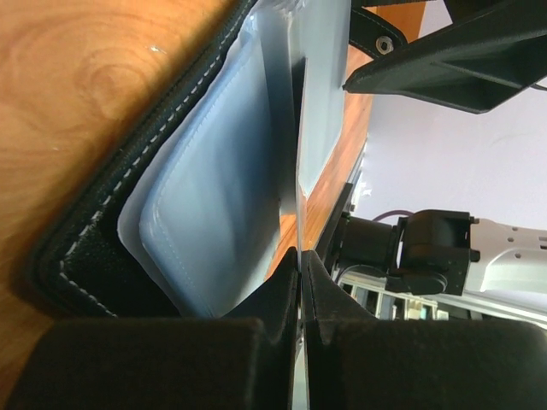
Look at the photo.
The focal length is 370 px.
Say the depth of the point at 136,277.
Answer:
72 millimeters
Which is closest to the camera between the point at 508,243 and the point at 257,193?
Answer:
the point at 257,193
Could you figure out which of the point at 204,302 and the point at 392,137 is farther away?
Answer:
the point at 392,137
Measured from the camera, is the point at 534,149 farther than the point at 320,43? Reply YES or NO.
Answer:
YES
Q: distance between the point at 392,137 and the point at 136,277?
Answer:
658 millimeters
